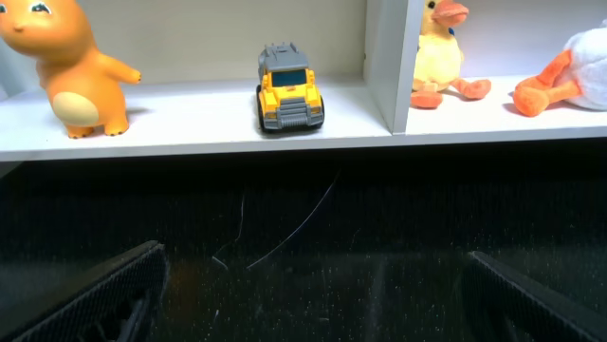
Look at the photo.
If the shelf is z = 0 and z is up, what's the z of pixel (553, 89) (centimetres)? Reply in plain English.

Measured up from the shelf, pixel (553, 89) is at 2.5 centimetres.

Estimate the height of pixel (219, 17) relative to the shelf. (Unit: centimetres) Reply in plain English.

Relative to the shelf, the height of pixel (219, 17) is 8.4 centimetres.

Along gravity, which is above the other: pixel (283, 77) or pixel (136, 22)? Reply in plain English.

The one that's higher is pixel (136, 22).

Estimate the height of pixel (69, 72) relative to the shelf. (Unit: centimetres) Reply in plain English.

Measured up from the shelf, pixel (69, 72) is at 7.0 centimetres.

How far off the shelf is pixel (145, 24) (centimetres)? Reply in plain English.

Relative to the shelf, the height of pixel (145, 24) is 8.2 centimetres.

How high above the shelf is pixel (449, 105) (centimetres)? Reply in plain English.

Relative to the shelf, the height of pixel (449, 105) is 0.0 centimetres.

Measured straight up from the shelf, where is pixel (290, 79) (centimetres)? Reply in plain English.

Relative to the shelf, the height of pixel (290, 79) is 5.3 centimetres.

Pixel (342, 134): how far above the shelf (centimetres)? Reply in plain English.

Pixel (342, 134) is 0.0 centimetres above the shelf.

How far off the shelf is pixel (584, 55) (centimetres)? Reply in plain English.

Measured up from the shelf, pixel (584, 55) is at 5.5 centimetres.

